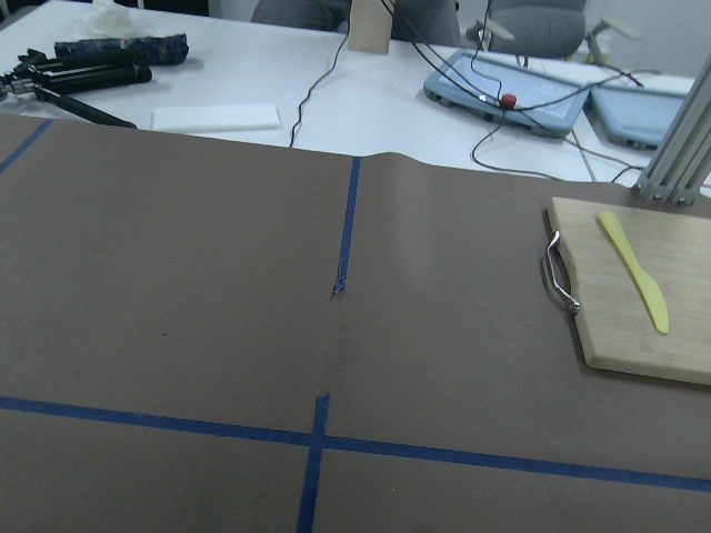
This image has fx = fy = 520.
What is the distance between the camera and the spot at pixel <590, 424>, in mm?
About 419 mm from the camera.
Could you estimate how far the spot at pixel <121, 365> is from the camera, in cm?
That's 41.9 cm.
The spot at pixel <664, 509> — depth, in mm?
374 mm, roughly.
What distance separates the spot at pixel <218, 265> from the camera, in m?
The depth is 0.510 m.
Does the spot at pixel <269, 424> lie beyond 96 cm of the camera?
no
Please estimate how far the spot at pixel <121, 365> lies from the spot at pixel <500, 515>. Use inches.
Around 12.2 in, point to point.
